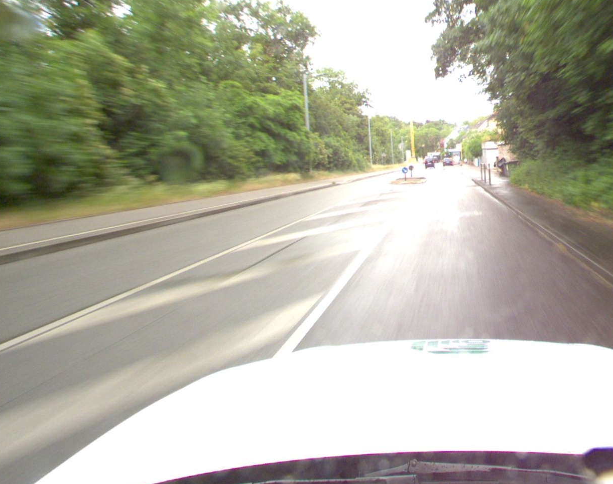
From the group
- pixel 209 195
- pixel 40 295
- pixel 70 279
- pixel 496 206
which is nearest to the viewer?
pixel 40 295

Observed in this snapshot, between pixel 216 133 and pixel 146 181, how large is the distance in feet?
17.9

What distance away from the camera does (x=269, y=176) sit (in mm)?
30882

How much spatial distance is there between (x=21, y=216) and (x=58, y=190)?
2.94 metres

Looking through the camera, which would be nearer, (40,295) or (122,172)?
(40,295)

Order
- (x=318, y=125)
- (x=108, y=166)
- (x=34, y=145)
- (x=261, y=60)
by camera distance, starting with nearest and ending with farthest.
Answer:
(x=34, y=145)
(x=108, y=166)
(x=261, y=60)
(x=318, y=125)

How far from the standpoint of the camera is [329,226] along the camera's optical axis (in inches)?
453

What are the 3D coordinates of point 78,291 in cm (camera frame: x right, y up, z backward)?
(-256, -50, -700)

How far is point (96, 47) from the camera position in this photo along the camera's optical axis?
19.9 m

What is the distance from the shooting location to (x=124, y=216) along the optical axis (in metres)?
15.4

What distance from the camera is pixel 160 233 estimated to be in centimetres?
1223

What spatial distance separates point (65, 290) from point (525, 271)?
5798 mm

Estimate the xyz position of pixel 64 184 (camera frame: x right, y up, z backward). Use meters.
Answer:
(-7.04, 1.92, -17.48)

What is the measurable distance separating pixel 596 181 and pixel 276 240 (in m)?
7.29

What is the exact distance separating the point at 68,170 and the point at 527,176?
15115 millimetres

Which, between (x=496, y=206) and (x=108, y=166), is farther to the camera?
(x=108, y=166)

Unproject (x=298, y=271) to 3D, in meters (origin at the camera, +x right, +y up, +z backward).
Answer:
(-0.04, -0.37, -7.14)

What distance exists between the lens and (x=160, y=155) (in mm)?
21917

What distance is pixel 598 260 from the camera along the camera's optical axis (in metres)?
5.87

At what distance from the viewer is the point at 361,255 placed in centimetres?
801

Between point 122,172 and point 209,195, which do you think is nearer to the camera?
point 122,172

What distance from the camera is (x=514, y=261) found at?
22.1 ft

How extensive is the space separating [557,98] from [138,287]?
11850 millimetres
